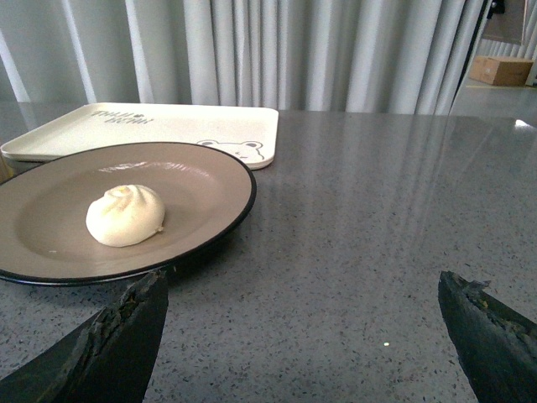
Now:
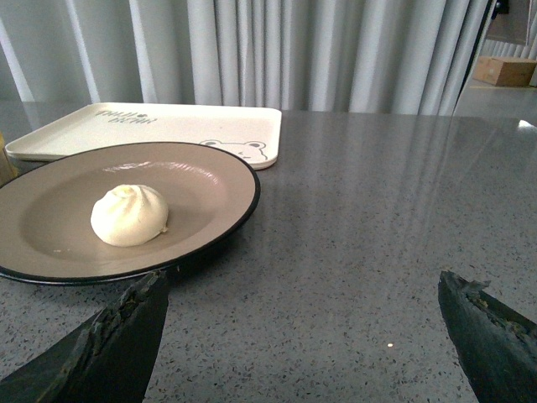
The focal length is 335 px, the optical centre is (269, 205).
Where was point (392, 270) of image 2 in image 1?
[388, 269]
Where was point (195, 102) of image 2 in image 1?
[191, 102]
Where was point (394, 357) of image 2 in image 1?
[390, 356]
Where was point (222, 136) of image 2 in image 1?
[219, 136]
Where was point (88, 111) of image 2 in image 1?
[84, 111]
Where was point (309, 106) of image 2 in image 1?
[306, 105]
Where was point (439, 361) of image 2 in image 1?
[434, 359]
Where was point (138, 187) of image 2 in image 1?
[134, 187]
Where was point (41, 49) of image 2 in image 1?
[37, 49]
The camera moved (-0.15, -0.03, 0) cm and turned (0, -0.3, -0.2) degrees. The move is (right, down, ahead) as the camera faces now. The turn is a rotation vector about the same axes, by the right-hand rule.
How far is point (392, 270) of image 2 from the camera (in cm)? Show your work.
In image 1: (388, 269)
Lens distortion: small
Without the rotation = (388, 269) rotated by (0, 0.3, 0.2) degrees = (390, 270)
Shift in x = 390 - 392 = -2 px, too small to triangulate
Depth ≈ 27.6 cm
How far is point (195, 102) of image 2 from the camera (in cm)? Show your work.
In image 1: (191, 102)
Lens distortion: small
Without the rotation = (191, 102) rotated by (0, 0.3, 0.2) degrees = (193, 102)
Shift in x = 193 - 195 = -2 px, too small to triangulate
Depth ≈ 74.2 cm
